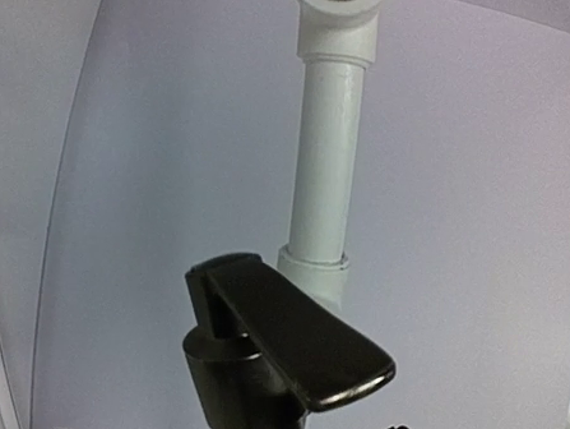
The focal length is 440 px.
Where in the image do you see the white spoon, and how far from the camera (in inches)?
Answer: The camera can't see the white spoon from here.
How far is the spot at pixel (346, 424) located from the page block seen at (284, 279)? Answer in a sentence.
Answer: I can't spot any page block.
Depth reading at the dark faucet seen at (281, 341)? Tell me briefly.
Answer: Close to 3.3 inches.
